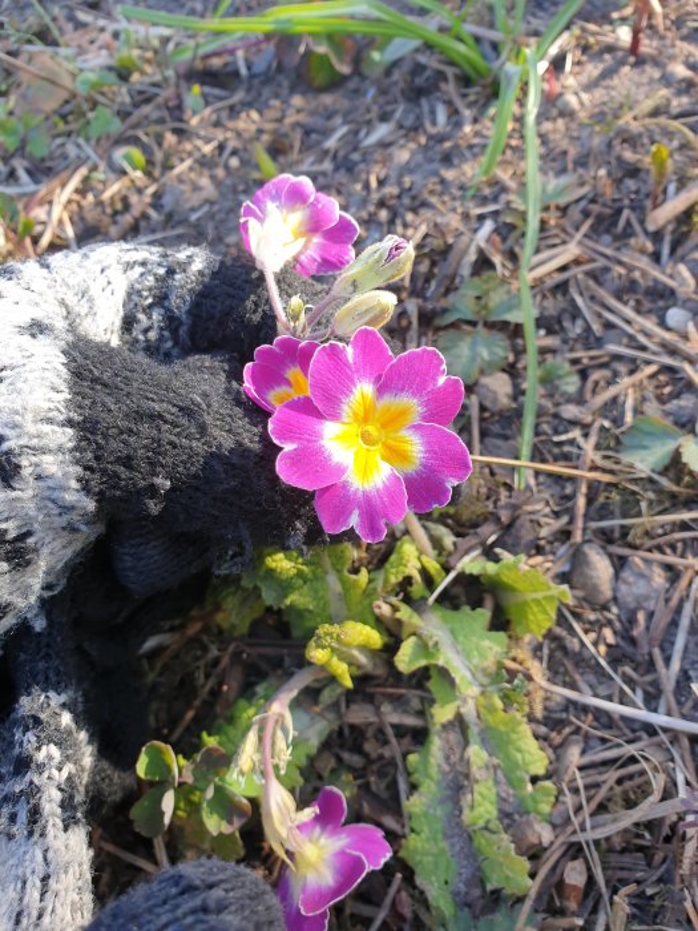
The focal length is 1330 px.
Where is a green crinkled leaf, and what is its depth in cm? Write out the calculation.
Location: (431, 830)
Edge pixels: (430, 734), (442, 919)
Apparent span = sqrt((442 - 430)^2 + (919 - 734)^2) = 185 px
Physical span: about 3.4 cm
Depth = focal length * physical span / apparent span = 1330 * 3.4 / 185 = 24.4 cm
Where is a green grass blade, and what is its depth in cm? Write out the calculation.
Location: (528, 256)
Edge pixels: (520, 487), (532, 52)
Apparent span = sqrt((532 - 520)^2 + (487 - 52)^2) = 435 px
Physical span: about 9.2 cm
Depth = focal length * physical span / apparent span = 1330 * 9.2 / 435 = 28.1 cm
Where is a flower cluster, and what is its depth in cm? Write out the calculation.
Location: (364, 428)
Edge pixels: (255, 354), (450, 492)
Apparent span = sqrt((450 - 255)^2 + (492 - 354)^2) = 239 px
Physical span: about 3.8 cm
Depth = focal length * physical span / apparent span = 1330 * 3.8 / 239 = 21.1 cm
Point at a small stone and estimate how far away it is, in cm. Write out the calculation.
Location: (638, 587)
Edge pixels: (626, 620), (649, 561)
Apparent span = sqrt((649 - 626)^2 + (620 - 561)^2) = 63 px
Physical span: about 1.2 cm
Depth = focal length * physical span / apparent span = 1330 * 1.2 / 63 = 25.3 cm
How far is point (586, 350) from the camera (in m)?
0.286
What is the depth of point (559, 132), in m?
0.309
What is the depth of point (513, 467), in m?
0.274
